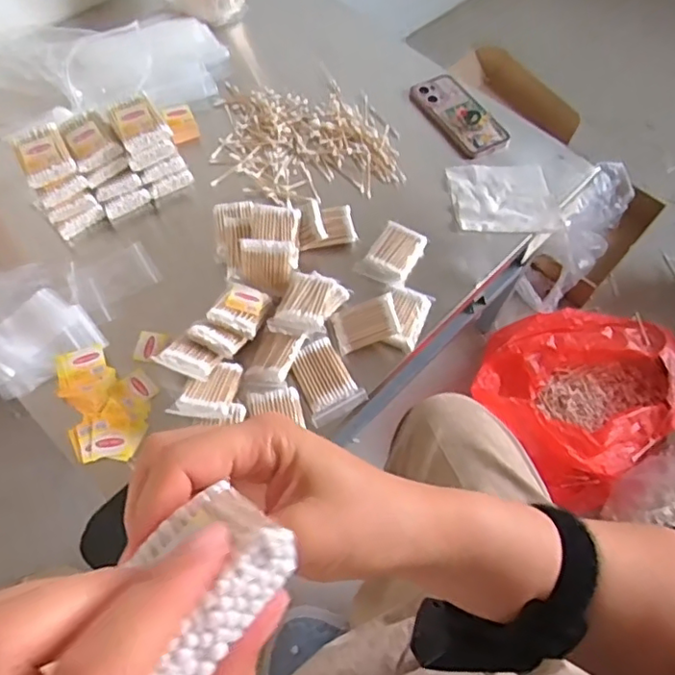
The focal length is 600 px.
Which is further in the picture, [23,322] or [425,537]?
[23,322]

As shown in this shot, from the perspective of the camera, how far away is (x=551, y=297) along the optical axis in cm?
120.4

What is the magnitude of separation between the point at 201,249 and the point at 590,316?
2.459ft

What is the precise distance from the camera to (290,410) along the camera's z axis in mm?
647

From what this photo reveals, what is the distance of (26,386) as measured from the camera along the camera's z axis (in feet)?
2.14

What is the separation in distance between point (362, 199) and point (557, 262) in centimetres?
63.8

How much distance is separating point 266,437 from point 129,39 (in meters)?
0.76

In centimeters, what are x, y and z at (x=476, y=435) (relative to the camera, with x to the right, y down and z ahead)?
(15.0, 10.5, 64.5)

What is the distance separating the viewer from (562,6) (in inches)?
63.85

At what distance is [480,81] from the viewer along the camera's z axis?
56.40 inches

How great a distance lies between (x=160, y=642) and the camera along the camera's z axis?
0.14 metres

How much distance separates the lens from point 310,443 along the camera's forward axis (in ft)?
0.83

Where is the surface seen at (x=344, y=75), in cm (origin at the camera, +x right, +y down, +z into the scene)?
(1.1, -39.9, 91.1)

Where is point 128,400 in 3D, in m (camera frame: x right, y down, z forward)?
(-0.228, 0.069, 0.652)

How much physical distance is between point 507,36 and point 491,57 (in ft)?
0.92

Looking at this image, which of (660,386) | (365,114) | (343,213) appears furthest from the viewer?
(660,386)

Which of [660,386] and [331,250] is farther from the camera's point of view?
[660,386]

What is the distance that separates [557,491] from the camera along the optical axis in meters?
1.10

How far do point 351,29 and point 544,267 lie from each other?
26.09 inches

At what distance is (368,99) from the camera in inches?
35.24

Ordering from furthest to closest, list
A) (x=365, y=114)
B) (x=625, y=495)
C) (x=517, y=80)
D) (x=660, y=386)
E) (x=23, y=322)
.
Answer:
(x=517, y=80) → (x=660, y=386) → (x=625, y=495) → (x=365, y=114) → (x=23, y=322)

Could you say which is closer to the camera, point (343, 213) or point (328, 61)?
point (343, 213)
